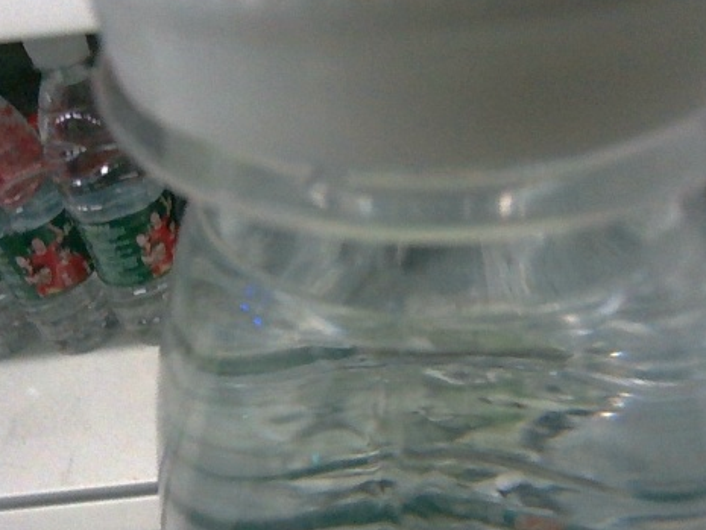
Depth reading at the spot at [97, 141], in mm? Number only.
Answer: 349
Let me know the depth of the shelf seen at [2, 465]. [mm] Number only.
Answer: 379
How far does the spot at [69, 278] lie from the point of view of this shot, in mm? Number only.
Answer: 400
